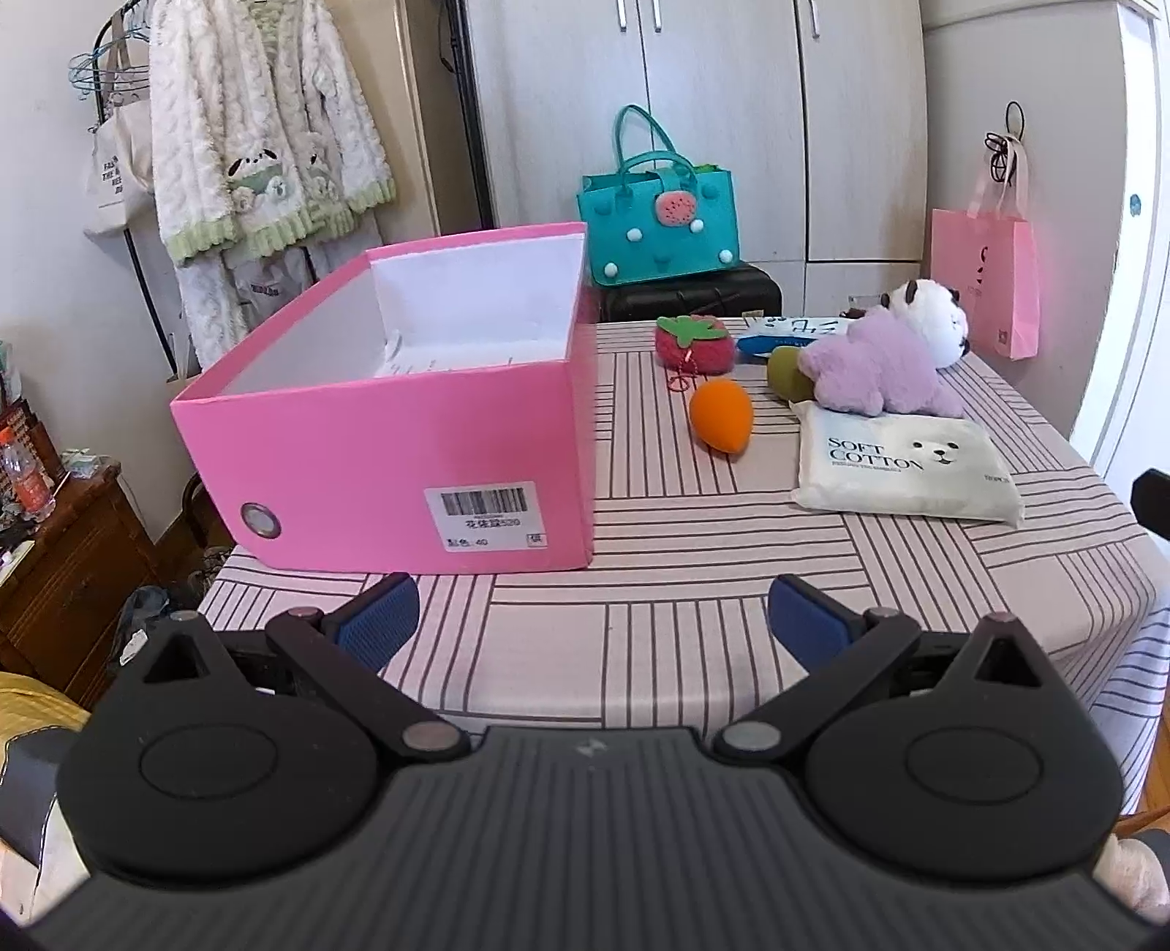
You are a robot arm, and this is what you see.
Moving the cotton pack at pixel (859, 464) toward the pink box at pixel (404, 421): is that a move to the left or to the right in this view?

left

Compared with 7 cm, is the orange sponge at pixel (721, 414) narrower? Reply YES or NO.

YES

Relative to the cotton pack at pixel (859, 464), how far left/right, up/down and forward/back is the orange sponge at pixel (721, 414), using the camera's directions? I need it in centimeters.

left: 6.8 cm, up: 2.8 cm and forward: 3.9 cm

